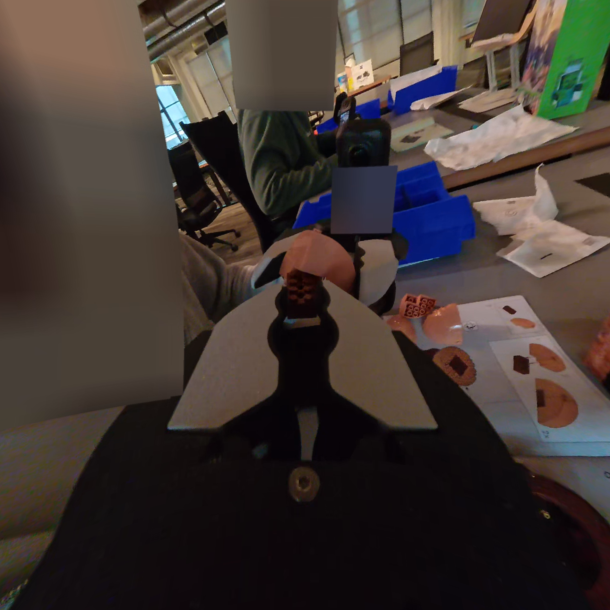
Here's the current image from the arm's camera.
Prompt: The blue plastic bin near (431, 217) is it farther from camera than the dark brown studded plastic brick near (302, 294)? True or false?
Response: true

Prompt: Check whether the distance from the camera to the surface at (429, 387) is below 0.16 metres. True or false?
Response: true

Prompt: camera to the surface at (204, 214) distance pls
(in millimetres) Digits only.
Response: 2534

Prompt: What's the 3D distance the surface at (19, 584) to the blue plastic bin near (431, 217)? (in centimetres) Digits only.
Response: 51.5

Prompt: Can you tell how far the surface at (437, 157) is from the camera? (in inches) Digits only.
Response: 25.8

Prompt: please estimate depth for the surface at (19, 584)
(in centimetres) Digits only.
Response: 14.3

